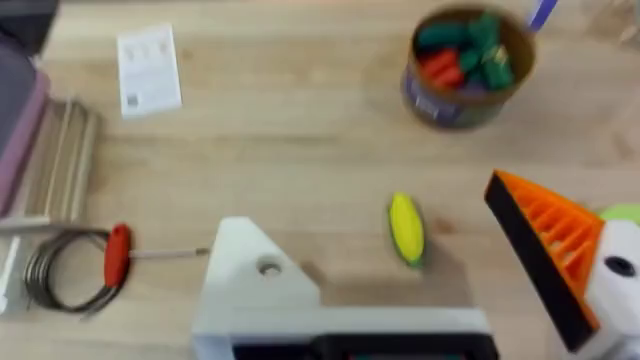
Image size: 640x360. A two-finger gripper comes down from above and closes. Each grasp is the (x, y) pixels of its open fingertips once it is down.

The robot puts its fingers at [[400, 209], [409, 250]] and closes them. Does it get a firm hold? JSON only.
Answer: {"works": false, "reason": "too_narrow"}

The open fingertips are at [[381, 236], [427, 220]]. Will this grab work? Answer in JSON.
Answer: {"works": true}

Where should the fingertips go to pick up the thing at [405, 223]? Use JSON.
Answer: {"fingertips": [[383, 231], [427, 227]]}

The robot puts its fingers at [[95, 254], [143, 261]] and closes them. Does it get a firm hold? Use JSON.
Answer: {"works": true}

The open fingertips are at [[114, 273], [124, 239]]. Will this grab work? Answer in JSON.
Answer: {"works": false, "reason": "too_narrow"}

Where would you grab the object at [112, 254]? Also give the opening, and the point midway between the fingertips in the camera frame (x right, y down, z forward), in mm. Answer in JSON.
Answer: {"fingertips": [[96, 258], [141, 256]], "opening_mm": 61, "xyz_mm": [-256, 95, 470]}

